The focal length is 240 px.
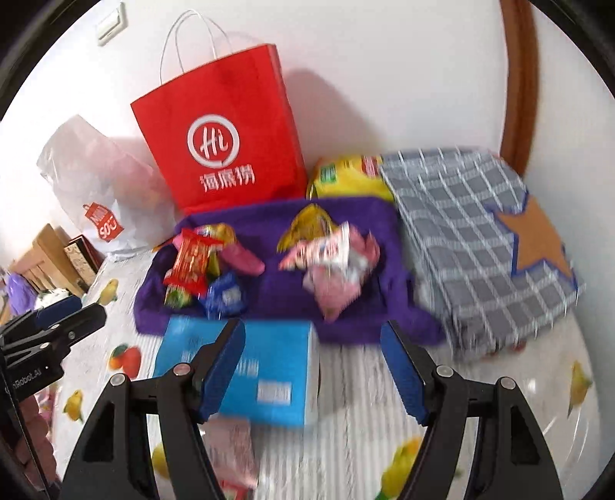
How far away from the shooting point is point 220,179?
1.092 feet

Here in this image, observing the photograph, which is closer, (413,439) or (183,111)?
(413,439)

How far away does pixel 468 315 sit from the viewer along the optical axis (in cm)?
18.3

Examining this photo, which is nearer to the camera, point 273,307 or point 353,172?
point 273,307

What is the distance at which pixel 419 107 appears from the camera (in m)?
0.342

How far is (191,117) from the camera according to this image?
251 millimetres

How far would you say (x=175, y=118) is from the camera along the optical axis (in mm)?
248

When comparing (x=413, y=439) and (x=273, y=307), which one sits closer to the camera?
(x=413, y=439)

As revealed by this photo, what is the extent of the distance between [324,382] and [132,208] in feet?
1.314

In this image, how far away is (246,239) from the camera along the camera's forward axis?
35.6 centimetres

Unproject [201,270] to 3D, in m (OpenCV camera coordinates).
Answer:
(-0.124, 0.010, 0.247)

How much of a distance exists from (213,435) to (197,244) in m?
0.201

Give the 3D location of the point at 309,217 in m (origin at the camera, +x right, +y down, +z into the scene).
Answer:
(-0.004, -0.059, 0.314)

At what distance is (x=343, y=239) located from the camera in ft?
0.708

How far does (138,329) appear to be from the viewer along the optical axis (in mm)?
263

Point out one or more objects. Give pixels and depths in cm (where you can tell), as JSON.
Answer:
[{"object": "red paper bag", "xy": [223, 135], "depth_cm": 27.7}, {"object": "red packet", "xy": [192, 265], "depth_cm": 24.2}, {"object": "white plastic bag", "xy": [92, 185]}, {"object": "yellow packet", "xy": [346, 177], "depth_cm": 35.8}, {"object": "grey checked fabric bag", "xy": [484, 239], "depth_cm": 25.6}, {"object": "purple cloth", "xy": [277, 277], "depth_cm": 29.9}]

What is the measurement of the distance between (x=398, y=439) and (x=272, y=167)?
1.179 ft

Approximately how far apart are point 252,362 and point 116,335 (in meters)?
0.287
